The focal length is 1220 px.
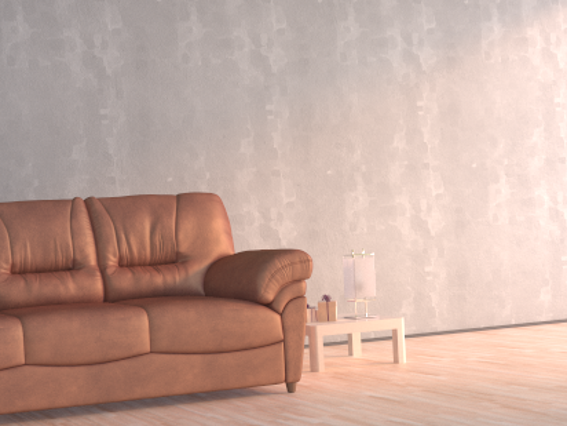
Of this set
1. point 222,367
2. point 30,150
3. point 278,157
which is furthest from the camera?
point 278,157

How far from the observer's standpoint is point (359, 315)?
673 cm

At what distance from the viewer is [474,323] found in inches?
317

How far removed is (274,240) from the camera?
24.5ft

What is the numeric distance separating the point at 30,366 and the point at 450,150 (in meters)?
3.81

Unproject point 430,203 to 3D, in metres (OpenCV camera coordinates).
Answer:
(0.93, -0.06, 7.94)

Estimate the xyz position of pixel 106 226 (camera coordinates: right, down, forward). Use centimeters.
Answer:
(-87, 7, 595)

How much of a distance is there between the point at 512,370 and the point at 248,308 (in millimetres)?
1416

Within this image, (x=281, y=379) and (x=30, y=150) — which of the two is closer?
(x=281, y=379)

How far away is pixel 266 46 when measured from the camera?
7.48m

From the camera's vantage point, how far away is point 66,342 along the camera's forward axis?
508cm

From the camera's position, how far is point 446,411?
15.9 ft

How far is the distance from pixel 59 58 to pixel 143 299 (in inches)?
74.2

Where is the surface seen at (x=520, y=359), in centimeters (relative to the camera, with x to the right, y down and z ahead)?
(122, 76, 644)

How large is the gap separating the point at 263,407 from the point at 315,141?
2.75m

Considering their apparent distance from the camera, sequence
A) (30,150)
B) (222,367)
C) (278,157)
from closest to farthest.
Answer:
1. (222,367)
2. (30,150)
3. (278,157)

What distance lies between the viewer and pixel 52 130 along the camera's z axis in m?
6.88

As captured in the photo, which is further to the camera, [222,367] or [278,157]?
[278,157]

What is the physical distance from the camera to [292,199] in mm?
7522

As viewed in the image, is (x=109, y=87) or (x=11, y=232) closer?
(x=11, y=232)

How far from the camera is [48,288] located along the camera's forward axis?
5.66m

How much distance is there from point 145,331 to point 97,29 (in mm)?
2407

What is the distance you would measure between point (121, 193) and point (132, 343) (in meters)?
1.98
